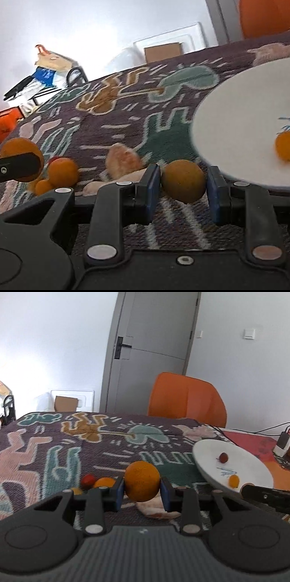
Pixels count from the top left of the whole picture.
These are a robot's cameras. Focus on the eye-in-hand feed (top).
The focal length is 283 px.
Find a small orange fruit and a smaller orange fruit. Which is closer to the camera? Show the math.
Small orange fruit: pixel (288, 146), depth: about 22.0 cm
Smaller orange fruit: pixel (183, 181), depth: about 11.9 cm
Comparison: 11.9 < 22.0
Closer: smaller orange fruit
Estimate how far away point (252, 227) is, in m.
0.07
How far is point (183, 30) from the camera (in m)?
1.72
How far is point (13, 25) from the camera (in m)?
1.88
